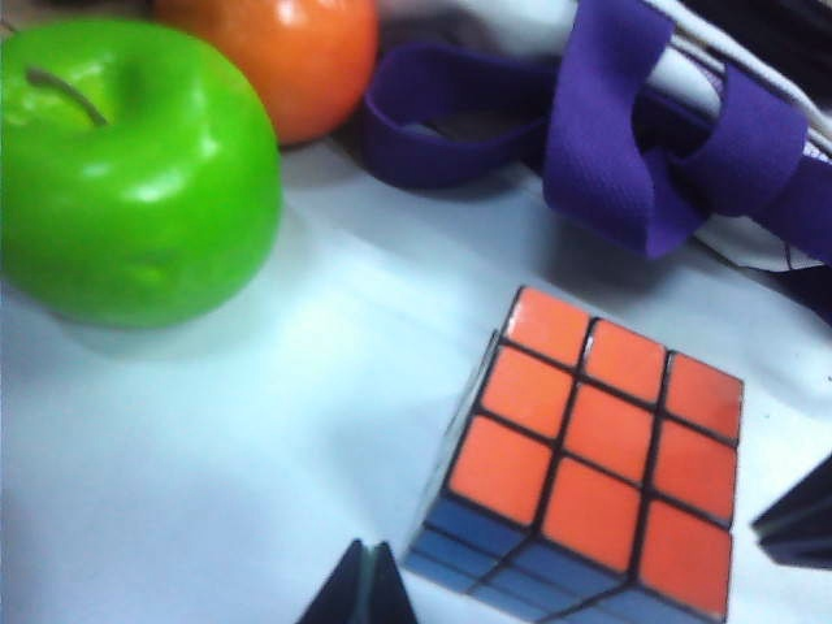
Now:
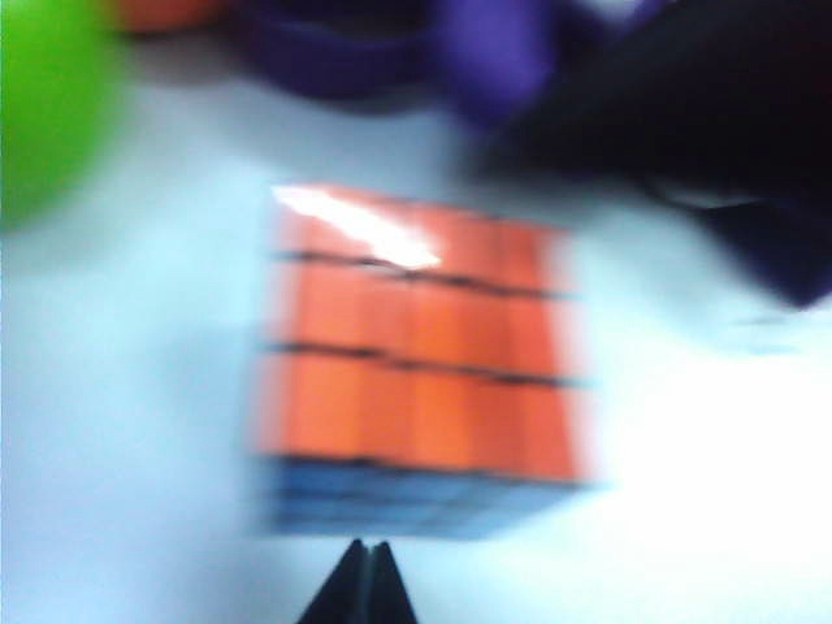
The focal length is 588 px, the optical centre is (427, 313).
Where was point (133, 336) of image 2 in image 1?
[294, 406]
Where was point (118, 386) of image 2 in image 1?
[286, 450]
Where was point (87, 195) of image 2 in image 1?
[249, 288]
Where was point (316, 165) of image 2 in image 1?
[428, 251]
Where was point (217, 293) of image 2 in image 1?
[357, 367]
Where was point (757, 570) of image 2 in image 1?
out of view
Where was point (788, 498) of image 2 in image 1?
out of view
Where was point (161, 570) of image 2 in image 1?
hidden
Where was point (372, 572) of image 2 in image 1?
on the gripper
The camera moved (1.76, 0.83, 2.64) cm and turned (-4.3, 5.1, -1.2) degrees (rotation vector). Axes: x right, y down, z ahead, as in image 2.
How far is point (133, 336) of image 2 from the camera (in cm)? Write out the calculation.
In image 1: (294, 406)
Lens distortion: small
Corrected for the turn = (294, 406) rotated by (4.3, -5.1, 1.2) degrees = (238, 360)
Parallax in x = 238 − 133 = 105 px
Pixels from centre = 238 − 427 = -189 px
Depth = (focal length × move right − pixels from centre × move ahead) / parallax = (588 × 1.76 − (-189) × 2.64) / 105 = (1034.88 − (-498.96)) / 105 = 1533.84 / 105 = 14.6 cm
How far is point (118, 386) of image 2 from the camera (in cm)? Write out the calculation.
In image 1: (286, 450)
Lens distortion: small
Corrected for the turn = (286, 450) rotated by (4.3, -5.1, 1.2) degrees = (229, 404)
Parallax in x = 229 − 118 = 111 px
Pixels from centre = 229 − 427 = -198 px
Depth = (focal length × move right − pixels from centre × move ahead) / parallax = (588 × 1.76 − (-198) × 2.64) / 111 = (1034.88 − (-522.72)) / 111 = 1557.6 / 111 = 14.0 cm
